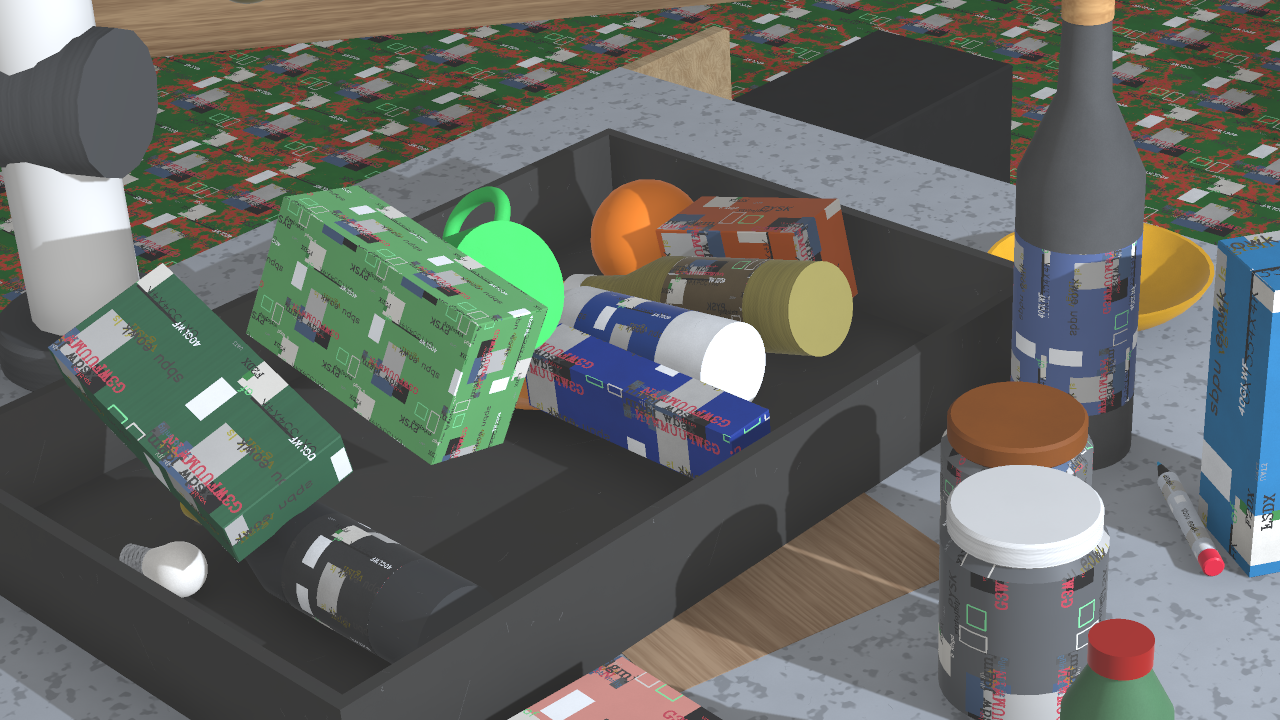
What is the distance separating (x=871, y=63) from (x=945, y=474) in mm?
2527

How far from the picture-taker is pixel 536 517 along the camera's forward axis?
141.7cm

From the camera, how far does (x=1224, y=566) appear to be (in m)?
1.34

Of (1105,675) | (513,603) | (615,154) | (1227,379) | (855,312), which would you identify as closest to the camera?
(1105,675)

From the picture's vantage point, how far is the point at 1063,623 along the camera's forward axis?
1.18m

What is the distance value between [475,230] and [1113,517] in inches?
16.73

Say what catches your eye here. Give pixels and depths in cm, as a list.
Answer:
- jar [1019, 590]: 116.6 cm
- marker [1189, 522]: 135.8 cm

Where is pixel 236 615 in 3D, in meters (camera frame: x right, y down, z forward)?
(-0.233, 0.148, 1.342)

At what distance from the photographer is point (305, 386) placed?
1578mm

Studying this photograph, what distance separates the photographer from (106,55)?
1511mm

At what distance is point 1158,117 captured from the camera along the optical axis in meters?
4.10

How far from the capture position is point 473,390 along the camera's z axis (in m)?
1.35

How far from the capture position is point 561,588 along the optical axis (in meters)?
1.24

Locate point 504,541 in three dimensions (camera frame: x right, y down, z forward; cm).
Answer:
(-8.2, 10.9, 139.5)

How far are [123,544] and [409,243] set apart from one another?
25.5 centimetres

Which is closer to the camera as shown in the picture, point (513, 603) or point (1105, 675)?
point (1105, 675)

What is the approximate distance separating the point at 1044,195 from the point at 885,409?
0.540 ft

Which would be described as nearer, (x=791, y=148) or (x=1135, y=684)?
(x=1135, y=684)
